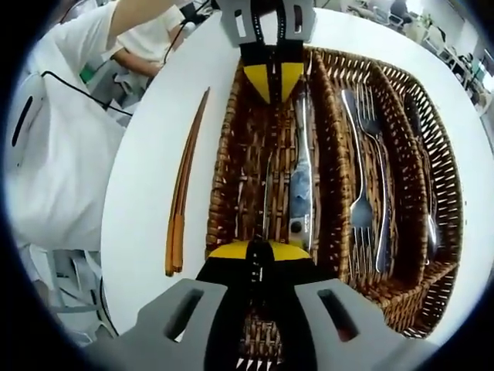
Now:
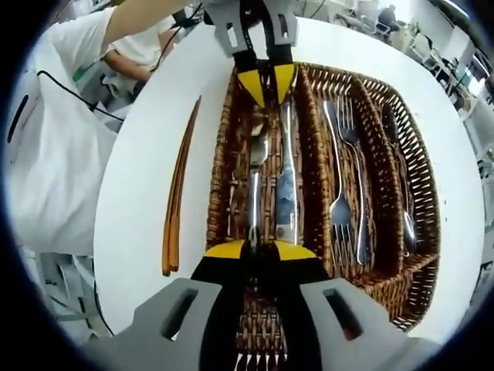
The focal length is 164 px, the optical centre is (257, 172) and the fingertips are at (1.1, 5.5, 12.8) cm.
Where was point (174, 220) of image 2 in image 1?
[178, 219]
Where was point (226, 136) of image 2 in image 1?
[232, 127]
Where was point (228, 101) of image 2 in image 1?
[235, 89]
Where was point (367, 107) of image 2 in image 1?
[389, 95]
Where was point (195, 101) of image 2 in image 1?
[204, 92]
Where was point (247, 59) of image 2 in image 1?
[255, 52]
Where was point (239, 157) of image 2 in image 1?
[249, 150]
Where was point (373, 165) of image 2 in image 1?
[396, 161]
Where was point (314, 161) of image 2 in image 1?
[333, 155]
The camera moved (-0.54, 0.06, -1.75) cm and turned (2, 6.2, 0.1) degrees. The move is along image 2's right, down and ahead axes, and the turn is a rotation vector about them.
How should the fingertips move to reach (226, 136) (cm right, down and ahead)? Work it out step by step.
In image 1: (232, 127)
Lens distortion: small
Without the rotation = (232, 127) rotated by (-2, -6.2, -0.1) degrees = (214, 132)
Shift in x = 214 - 226 = -12 px
Pixels from centre = 214 - 257 = -43 px
Depth = (focal length · move right - pixels from centre · move ahead) / shift = (164 · (-0.54) - (-43) · (-1.75)) / (-12) = (-88.56 - 75.25) / (-12) = -163.81 / (-12) = 13.7 cm
Right of the camera = (x - centre x) · depth / focal length = (226 - 257) · 13.7 / 164 = -2.6 cm
Down from the camera = (y - centre y) · depth / focal length = (136 - 172) · 13.7 / 164 = -3.0 cm
Offset = (right, down, depth) - fingertips = (-2.6, -3.0, 13.7) - (1.1, 5.5, 12.8) = (-3.7, -8.5, 0.9) cm
Would closing now pinch that exact spot? no
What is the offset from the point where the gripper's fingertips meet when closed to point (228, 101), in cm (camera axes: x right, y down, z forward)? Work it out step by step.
In image 1: (235, 89)
Lens distortion: small
Without the rotation = (235, 89) rotated by (-2, -6.2, -0.1) degrees = (217, 95)
Shift in x = 217 - 228 = -11 px
Pixels from centre = 217 - 257 = -40 px
Depth = (focal length · move right - pixels from centre · move ahead) / shift = (164 · (-0.54) - (-40) · (-1.75)) / (-11) = (-88.56 - 70) / (-11) = -158.56 / (-11) = 14.4 cm
Right of the camera ≈ -2.8 cm
Down from the camera ≈ -6.8 cm
Offset = (right, down, depth) - fingertips = (-2.8, -6.8, 14.4) - (1.1, 5.5, 12.8) = (-3.9, -12.3, 1.6) cm
Would closing now pinch that exact spot? no
